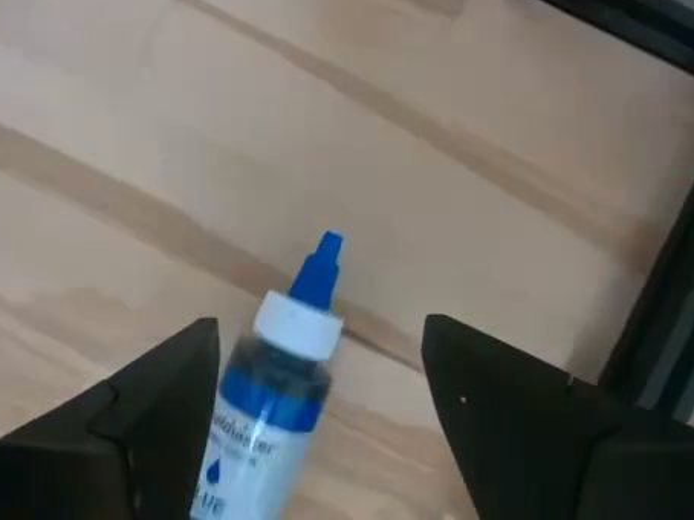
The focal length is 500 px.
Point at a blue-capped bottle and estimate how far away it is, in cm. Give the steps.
Location: (266, 383)
Endpoints: (227, 362), (326, 398)
Apparent span = √((326 - 227)² + (398 - 362)²) = 105 px
Physical span ≈ 3.4 cm
Distance = focal length · physical span / apparent span = 500 · 3.4 / 105 = 16.2 cm
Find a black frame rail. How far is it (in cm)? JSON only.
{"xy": [685, 292], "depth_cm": 17.3}
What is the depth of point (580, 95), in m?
0.185
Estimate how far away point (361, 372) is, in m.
0.184
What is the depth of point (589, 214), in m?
0.185
